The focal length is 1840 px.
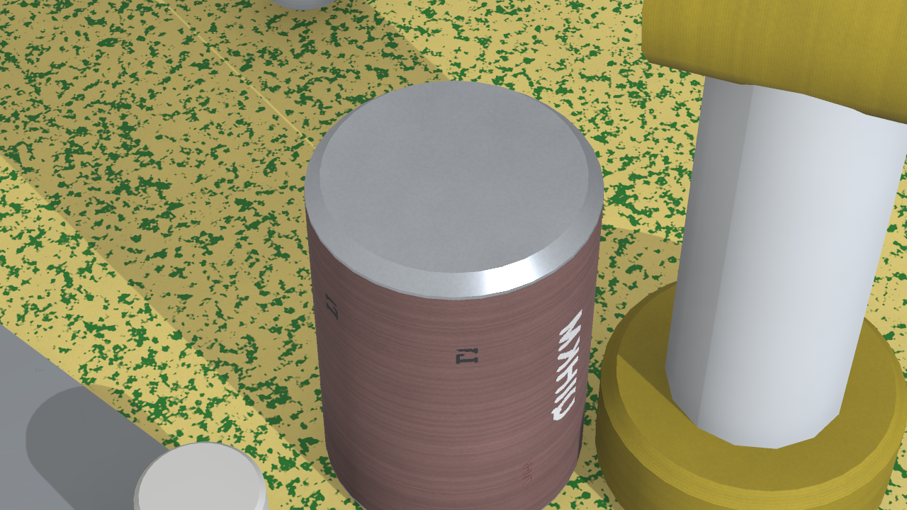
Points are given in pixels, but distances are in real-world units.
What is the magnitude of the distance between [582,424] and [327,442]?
0.235 feet

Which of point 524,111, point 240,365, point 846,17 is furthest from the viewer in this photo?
point 240,365

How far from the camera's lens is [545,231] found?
438 millimetres

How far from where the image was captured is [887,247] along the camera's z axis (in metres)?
0.583

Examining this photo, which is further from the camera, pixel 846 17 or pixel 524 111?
pixel 524 111

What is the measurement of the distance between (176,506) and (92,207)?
0.494ft

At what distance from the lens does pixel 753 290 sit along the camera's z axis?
0.443 metres

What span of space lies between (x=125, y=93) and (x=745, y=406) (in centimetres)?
26.1

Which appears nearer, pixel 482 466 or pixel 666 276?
pixel 482 466

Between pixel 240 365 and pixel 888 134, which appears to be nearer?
pixel 888 134

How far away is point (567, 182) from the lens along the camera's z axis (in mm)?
448

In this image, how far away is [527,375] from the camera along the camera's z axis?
45.9 cm

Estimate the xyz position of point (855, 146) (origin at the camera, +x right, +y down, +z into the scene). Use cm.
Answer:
(8.9, -2.4, 40.5)

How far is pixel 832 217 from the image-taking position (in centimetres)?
42.1

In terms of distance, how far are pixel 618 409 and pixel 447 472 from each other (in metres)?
0.051

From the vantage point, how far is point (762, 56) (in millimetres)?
382

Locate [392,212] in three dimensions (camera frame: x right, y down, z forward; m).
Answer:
(-0.015, -0.010, 0.442)

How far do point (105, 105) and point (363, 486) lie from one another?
0.630 ft

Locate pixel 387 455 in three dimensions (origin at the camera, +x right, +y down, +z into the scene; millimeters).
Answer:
(-17, 53, 484)

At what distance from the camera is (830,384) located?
1.557 ft

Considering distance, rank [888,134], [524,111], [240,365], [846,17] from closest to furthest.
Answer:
[846,17]
[888,134]
[524,111]
[240,365]

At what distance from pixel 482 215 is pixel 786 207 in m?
0.072

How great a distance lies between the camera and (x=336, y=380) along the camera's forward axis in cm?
47.8
